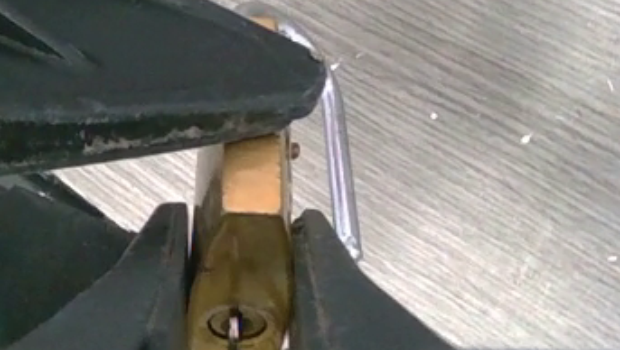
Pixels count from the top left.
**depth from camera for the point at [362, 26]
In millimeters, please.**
303 mm

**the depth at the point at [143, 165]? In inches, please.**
13.9 in

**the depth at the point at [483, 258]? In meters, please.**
0.294 m

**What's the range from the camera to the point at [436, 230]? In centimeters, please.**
30.0 cm

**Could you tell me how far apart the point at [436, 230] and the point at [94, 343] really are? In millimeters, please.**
230 mm

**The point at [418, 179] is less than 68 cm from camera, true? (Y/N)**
Y

